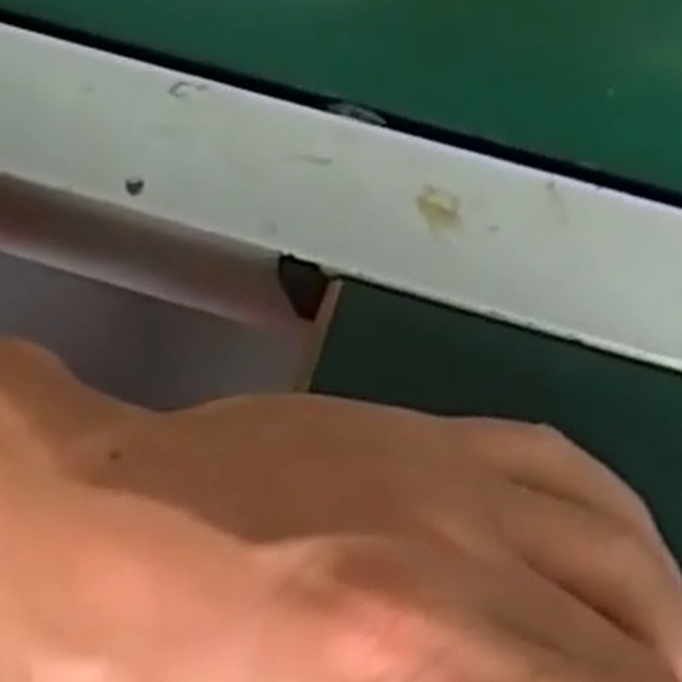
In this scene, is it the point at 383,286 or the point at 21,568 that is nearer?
the point at 21,568

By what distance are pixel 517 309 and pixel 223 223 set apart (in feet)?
0.239

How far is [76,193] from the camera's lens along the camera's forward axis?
30.9cm

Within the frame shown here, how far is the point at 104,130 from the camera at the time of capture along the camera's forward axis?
30.9cm

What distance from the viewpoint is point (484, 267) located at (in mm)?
300

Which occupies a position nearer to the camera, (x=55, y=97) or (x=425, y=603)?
(x=425, y=603)

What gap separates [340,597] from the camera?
0.710 feet

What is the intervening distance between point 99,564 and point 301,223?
0.109 m

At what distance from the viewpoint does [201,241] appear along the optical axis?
0.308 m

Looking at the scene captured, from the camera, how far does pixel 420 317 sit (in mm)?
298

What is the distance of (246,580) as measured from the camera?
0.220 metres

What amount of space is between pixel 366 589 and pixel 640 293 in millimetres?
115

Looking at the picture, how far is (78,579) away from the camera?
0.225m

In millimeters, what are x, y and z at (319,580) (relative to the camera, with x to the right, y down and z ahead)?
(-4, 41, 218)

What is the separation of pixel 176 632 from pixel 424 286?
11.2 cm

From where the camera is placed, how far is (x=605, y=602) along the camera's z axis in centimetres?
24.2

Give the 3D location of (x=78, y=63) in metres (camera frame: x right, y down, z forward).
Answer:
(-0.066, -0.070, 0.319)

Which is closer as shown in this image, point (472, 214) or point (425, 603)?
point (425, 603)

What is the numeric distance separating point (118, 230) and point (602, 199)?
12.0 cm

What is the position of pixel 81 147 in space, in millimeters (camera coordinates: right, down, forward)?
(-63, -47, 308)
